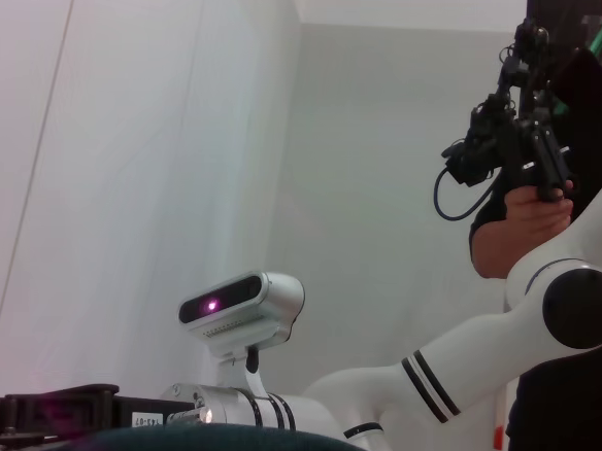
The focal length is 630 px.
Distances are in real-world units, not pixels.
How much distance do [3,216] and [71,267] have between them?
14.4 centimetres

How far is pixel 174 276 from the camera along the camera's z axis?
105.6 centimetres

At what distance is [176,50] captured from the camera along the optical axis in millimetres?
969

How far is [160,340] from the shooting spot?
1040 millimetres

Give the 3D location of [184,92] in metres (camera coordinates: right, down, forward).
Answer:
(-0.187, -0.214, 1.005)

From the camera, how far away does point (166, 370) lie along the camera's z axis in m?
1.078

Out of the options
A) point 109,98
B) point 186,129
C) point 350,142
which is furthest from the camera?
point 350,142

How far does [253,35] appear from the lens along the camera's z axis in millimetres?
1275

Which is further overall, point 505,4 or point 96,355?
point 505,4

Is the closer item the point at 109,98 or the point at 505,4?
the point at 109,98

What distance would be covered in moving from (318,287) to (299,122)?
16.60 inches

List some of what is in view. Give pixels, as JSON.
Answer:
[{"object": "person", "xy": [571, 179]}]

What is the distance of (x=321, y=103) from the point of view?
1.586m

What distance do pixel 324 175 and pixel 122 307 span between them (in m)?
0.754

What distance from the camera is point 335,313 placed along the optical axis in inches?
57.87

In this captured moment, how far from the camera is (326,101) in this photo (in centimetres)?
158.6

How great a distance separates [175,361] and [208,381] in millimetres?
193

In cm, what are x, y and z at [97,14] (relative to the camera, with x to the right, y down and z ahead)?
(-24.4, -25.3, 75.3)
